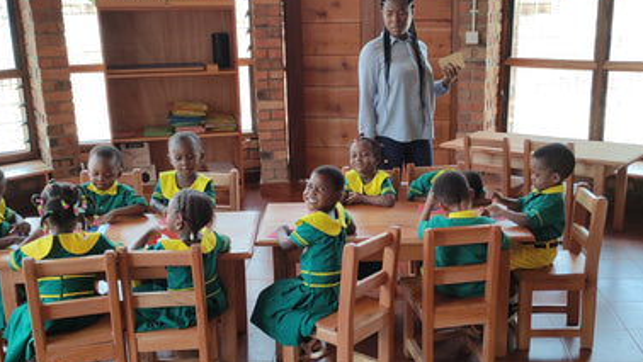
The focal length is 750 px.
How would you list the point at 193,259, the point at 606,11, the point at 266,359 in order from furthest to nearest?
the point at 606,11, the point at 266,359, the point at 193,259

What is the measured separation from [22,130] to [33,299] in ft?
13.7

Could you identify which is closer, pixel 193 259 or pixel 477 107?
pixel 193 259

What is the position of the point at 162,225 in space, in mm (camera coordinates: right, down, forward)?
(-805, 226, 3819)

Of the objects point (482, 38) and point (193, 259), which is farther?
point (482, 38)

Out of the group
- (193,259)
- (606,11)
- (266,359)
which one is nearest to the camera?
(193,259)

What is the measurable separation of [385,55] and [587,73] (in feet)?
8.19

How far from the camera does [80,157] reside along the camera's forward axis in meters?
6.63

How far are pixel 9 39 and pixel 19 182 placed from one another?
122cm

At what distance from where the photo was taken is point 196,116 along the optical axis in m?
6.40

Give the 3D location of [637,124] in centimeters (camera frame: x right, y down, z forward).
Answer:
(269, -48, 629)

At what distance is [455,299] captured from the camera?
3483 mm

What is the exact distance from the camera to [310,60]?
280 inches

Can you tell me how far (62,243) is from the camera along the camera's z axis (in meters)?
3.14

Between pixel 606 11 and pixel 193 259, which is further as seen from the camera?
pixel 606 11

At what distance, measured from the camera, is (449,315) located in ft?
11.1

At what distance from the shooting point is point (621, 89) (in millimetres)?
6309

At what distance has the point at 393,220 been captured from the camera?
148 inches

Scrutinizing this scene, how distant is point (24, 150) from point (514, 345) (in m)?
4.74

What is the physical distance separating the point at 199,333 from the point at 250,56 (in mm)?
4513

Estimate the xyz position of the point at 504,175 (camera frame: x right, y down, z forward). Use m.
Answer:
(1.29, -0.04, 5.23)

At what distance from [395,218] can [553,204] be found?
0.78 metres

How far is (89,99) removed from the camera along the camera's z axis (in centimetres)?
694
